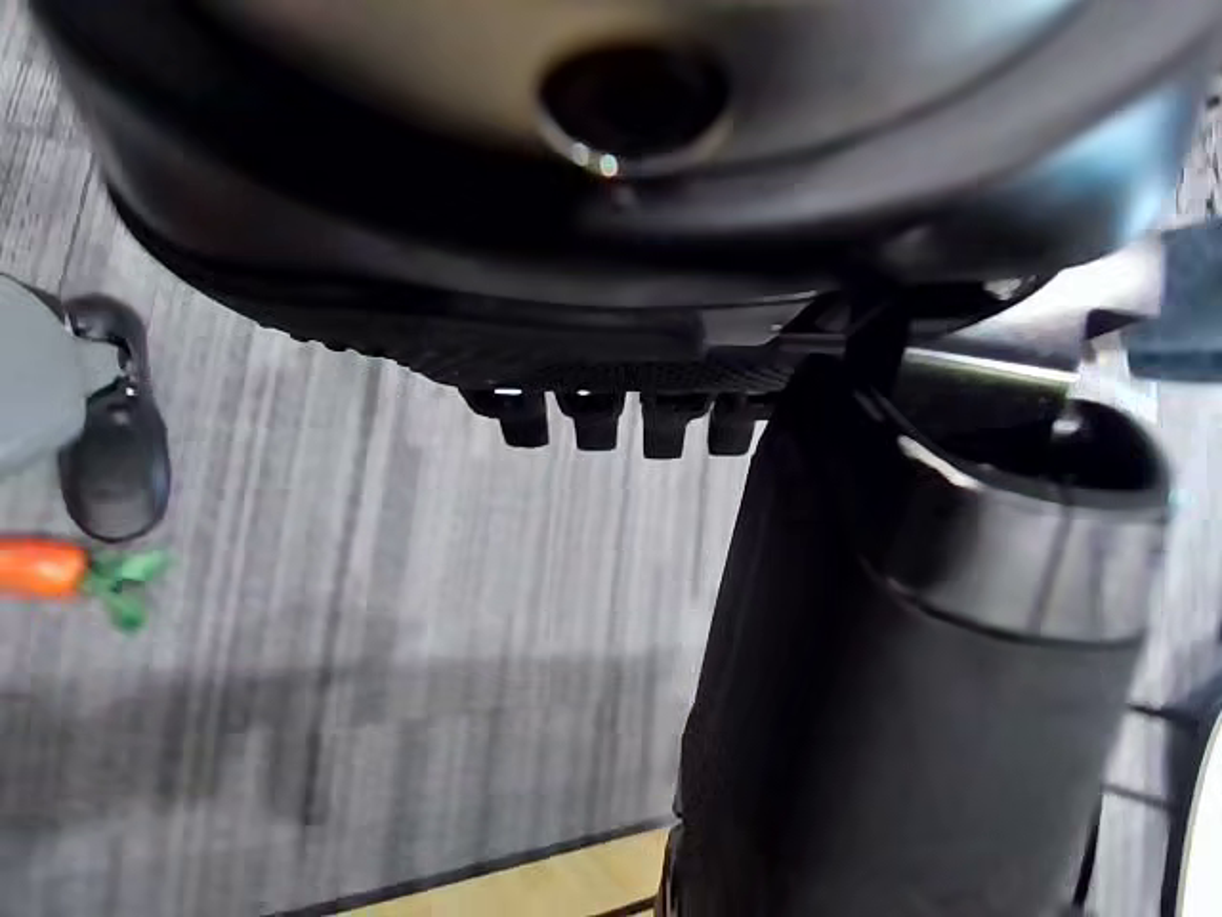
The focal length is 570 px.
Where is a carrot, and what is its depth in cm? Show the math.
Pixel: (54, 568)
Endpoints: (45, 535), (45, 598)
Size in the image = 598 - 535 = 63 px
Actual size ≈ 5.2 cm
Depth = focal length * actual size / size in the image = 570 * 5.2 / 63 = 47.0 cm
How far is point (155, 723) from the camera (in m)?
0.50
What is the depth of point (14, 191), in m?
0.43
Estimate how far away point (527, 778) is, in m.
0.69
